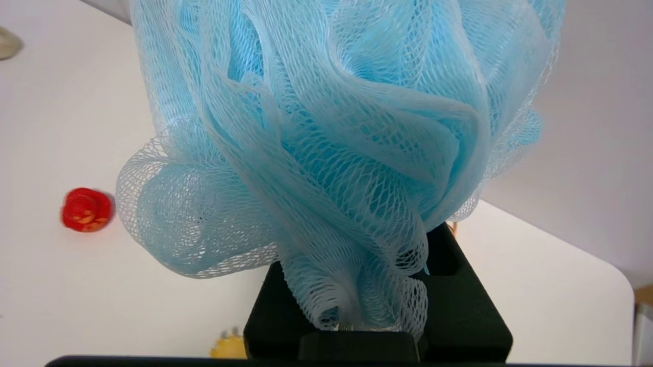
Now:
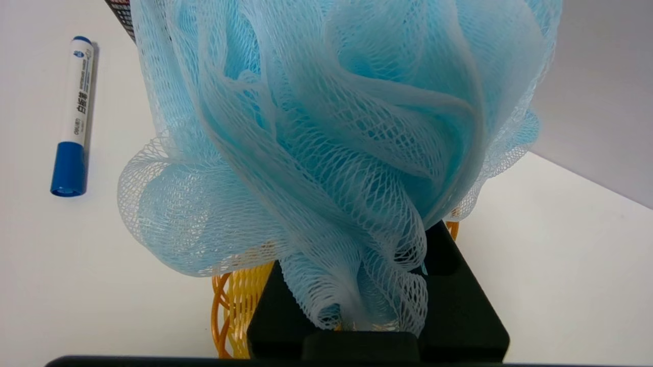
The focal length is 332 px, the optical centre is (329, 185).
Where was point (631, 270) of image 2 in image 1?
[550, 276]
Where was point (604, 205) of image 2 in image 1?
[533, 237]
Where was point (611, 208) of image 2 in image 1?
[538, 240]
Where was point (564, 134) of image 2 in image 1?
[507, 194]
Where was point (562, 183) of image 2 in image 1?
[509, 224]
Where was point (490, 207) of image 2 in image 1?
[467, 238]
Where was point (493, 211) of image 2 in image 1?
[469, 241]
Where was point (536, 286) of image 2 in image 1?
[498, 285]
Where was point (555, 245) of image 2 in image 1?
[507, 261]
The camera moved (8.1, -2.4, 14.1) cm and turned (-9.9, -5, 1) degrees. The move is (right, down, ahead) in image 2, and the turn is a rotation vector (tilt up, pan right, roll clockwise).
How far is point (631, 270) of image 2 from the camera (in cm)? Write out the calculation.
In image 1: (550, 276)
Lens distortion: small
Without the rotation = (550, 276) rotated by (9.9, 5, -1) degrees = (588, 216)
Parallax in y = 216 − 270 = -54 px
Pixels from centre = 216 − 185 = 31 px
Depth = (focal length × move down − pixels from centre × move ahead) ÷ parallax = (332 × (-2.4) − 31 × 14.1) ÷ (-54) = (-796.8 − 437.1) ÷ (-54) = -1233.9 ÷ (-54) = 22.9 cm
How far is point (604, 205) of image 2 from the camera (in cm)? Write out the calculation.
In image 1: (533, 237)
Lens distortion: small
Without the rotation = (533, 237) rotated by (9.9, 5, -1) degrees = (573, 177)
Parallax in x = 573 − 604 = -31 px
Pixels from centre = 573 − 329 = 244 px
Depth = (focal length × move right − pixels from centre × move ahead) ÷ parallax = (332 × 8.1 − 244 × 14.1) ÷ (-31) = (2689.2 − 3440.4) ÷ (-31) = -751.2 ÷ (-31) = 24.2 cm
